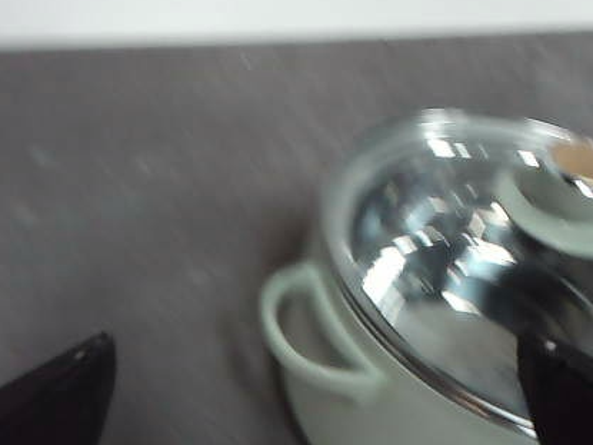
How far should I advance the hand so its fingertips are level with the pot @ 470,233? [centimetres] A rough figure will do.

29 cm

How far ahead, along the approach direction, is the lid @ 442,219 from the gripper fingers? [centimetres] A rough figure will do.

29 cm

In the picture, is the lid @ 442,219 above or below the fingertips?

above

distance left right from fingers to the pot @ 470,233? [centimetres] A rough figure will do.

right 10 cm

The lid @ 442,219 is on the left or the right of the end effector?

right

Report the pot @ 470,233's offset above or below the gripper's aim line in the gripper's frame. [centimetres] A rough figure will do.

down 9 cm

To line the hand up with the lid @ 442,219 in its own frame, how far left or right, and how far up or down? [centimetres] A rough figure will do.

right 8 cm, down 8 cm

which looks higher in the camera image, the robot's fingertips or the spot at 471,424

the robot's fingertips

